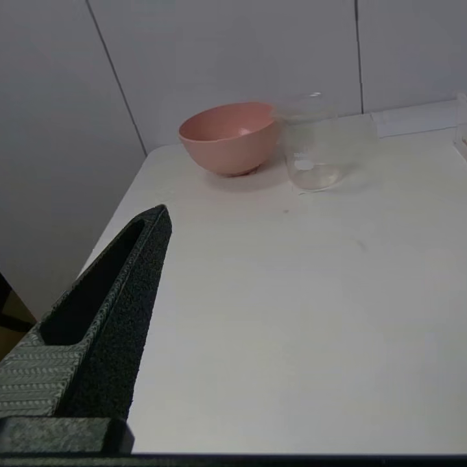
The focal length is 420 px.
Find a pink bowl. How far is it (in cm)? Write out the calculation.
Pixel: (235, 148)
Endpoints: (189, 153), (277, 124)
Apparent size = √((277 - 189)² + (153 - 124)²) = 93 px
True size ≈ 12.6 cm
Distance = focal length · true size / apparent size = 420 · 12.6 / 93 = 56.9 cm
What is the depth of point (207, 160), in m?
0.575
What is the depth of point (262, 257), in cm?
44.9
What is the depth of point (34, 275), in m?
0.940
